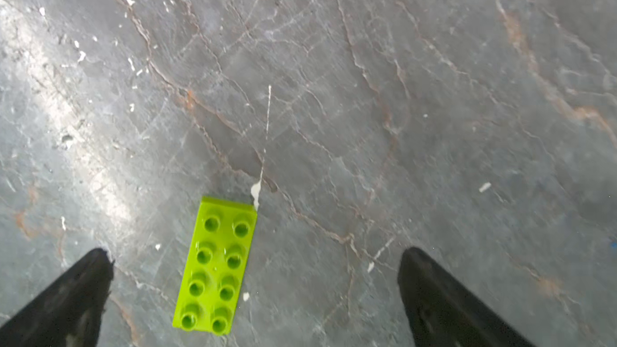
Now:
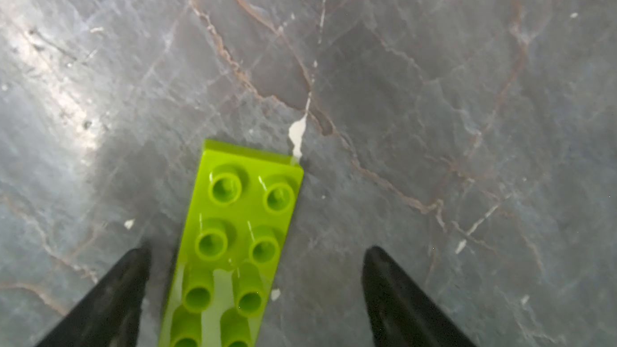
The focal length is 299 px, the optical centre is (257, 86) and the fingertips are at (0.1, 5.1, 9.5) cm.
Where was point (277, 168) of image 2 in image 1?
[241, 212]
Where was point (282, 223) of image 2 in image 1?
[245, 245]
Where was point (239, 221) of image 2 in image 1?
[219, 243]
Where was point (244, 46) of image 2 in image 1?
[224, 142]
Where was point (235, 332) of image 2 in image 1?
[217, 314]
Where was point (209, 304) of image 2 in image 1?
[201, 294]
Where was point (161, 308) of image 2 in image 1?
[175, 301]
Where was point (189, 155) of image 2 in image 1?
[193, 205]
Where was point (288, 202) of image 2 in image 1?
[247, 232]
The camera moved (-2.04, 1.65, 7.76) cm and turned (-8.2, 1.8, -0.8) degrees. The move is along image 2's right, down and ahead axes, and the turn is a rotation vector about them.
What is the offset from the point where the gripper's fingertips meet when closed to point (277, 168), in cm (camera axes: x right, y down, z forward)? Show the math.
Match in image 1: (241, 212)
Lens distortion: small
With the camera's turn undone = (241, 212) rotated by (8.2, -1.8, 0.8) degrees = (231, 164)
Disparity in x = 231 − 277 = -46 px
Pixels from centre = 231 − 257 = -26 px
Depth = (focal length × move right − pixels from centre × move ahead) ÷ disparity = (299 × (-2.04) − (-26) × 7.76) ÷ (-46) = (-609.96 − (-201.76)) ÷ (-46) = -408.2 ÷ (-46) = 8.9 cm
Right of the camera = (x − centre x) × depth ÷ focal length = (277 − 257) × 8.9 ÷ 299 = 0.6 cm
Down from the camera = (y − centre y) × depth ÷ focal length = (168 − 86) × 8.9 ÷ 299 = 2.4 cm
Offset = (right, down, depth) − fingertips = (0.6, 2.4, 8.9) − (0.1, 5.1, 9.5) = (0.5, -2.7, -0.6) cm
Would the fingertips close on that exact spot? no
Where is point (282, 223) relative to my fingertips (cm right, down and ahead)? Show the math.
Match in image 1: (245, 245)
Lens distortion: small
With the camera's turn undone = (245, 245) rotated by (8.2, -1.8, 0.8) degrees = (235, 194)
Disparity in x = 235 − 282 = -47 px
Pixels from centre = 235 − 257 = -22 px
Depth = (focal length × move right − pixels from centre × move ahead) ÷ disparity = (299 × (-2.04) − (-22) × 7.76) ÷ (-47) = (-609.96 − (-170.72)) ÷ (-47) = -439.24 ÷ (-47) = 9.3 cm
Right of the camera ≈ 0.8 cm
Down from the camera ≈ 4.0 cm
Offset = (right, down, depth) − fingertips = (0.8, 4.0, 9.3) − (0.1, 5.1, 9.5) = (0.7, -1.1, -0.2) cm
Would the fingertips close on that exact spot? maybe
